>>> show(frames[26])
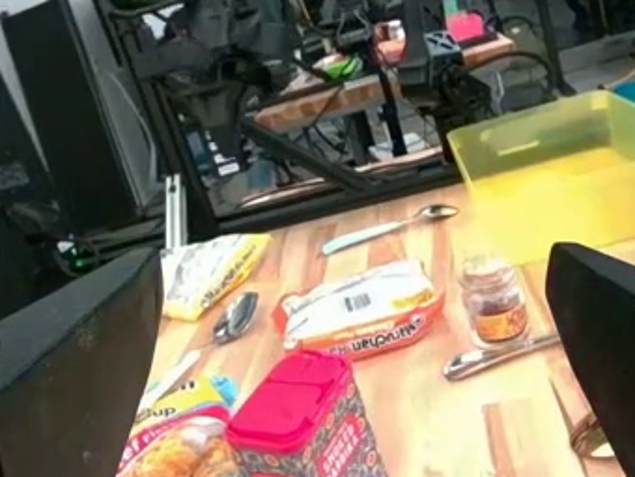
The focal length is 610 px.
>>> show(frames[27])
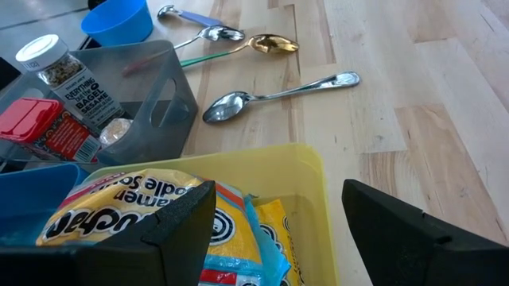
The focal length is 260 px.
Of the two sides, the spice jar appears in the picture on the left.
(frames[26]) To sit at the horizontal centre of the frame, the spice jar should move left.
